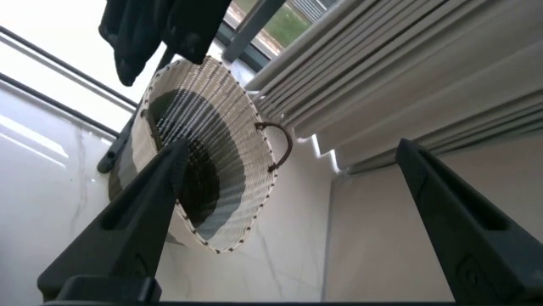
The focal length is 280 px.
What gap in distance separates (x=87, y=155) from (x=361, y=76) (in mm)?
1058

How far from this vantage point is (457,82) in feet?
3.556

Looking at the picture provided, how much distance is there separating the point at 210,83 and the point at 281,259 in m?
0.781

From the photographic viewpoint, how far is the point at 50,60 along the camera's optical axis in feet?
2.869

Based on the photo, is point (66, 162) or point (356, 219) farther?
point (356, 219)

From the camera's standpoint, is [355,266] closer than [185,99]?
No

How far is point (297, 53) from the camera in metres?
1.185

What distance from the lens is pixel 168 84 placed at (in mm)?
734

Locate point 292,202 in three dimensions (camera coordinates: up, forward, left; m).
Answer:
(-0.239, 1.324, -0.107)

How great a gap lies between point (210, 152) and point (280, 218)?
49.0 cm

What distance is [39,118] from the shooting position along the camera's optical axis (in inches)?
31.64

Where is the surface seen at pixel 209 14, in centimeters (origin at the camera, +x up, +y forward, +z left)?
(22.7, 44.9, 10.0)

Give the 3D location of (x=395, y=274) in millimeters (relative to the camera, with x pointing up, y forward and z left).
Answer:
(-491, 1103, -510)

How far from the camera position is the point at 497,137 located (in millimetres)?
1116

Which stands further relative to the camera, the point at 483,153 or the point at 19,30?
the point at 483,153

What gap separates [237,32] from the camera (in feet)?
4.289

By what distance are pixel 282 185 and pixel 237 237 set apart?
2.234 feet

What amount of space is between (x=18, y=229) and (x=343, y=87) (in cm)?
120.4

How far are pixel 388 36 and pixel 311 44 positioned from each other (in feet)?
0.964

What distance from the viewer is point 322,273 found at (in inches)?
50.51

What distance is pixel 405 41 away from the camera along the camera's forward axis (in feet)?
3.346
